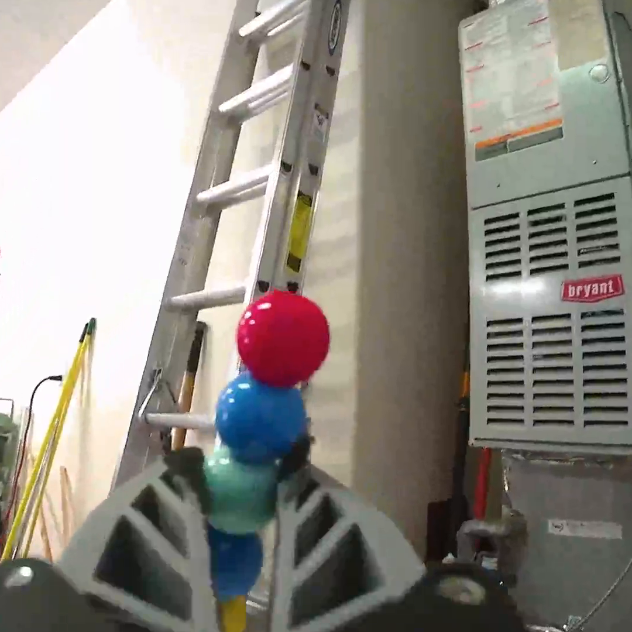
The span of the teal bead at column 243, row 490 from edge to edge is 1.2 cm.
